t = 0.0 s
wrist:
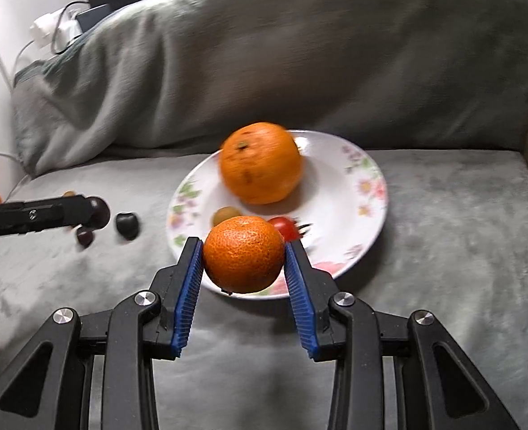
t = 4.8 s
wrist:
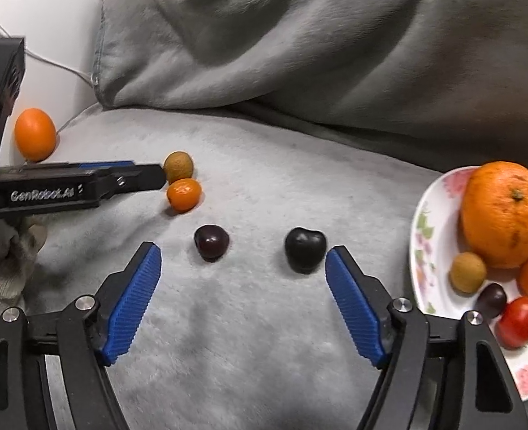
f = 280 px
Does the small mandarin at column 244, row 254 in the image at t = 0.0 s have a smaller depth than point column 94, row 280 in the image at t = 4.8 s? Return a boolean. true
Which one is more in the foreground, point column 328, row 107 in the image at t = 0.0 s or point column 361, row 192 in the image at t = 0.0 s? point column 361, row 192 in the image at t = 0.0 s
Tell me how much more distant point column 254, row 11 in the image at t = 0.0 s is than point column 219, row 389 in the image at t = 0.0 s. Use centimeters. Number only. 4.6
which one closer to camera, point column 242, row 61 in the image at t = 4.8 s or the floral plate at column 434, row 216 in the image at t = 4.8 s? floral plate at column 434, row 216 in the image at t = 4.8 s
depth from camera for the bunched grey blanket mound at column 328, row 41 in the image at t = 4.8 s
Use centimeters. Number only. 17.9
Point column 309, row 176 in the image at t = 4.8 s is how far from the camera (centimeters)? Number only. 22.8
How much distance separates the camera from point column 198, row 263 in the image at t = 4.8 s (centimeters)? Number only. 18.6
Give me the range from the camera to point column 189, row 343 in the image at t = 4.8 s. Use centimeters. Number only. 15.0
